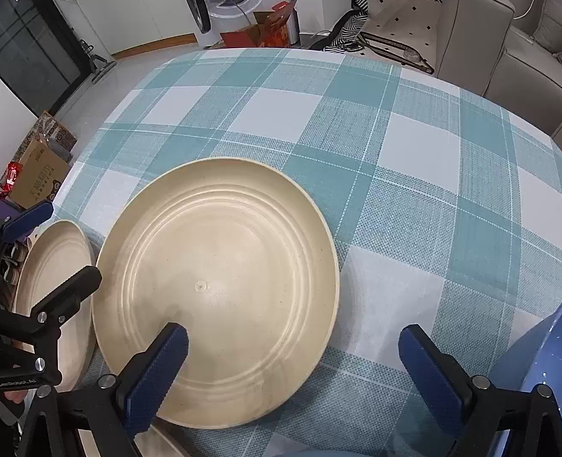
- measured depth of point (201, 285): 7.4 in
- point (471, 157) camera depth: 7.6 in
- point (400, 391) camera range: 5.3 in
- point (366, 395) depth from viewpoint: 5.4 in
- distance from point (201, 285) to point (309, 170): 4.9 in
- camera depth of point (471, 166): 7.5 in
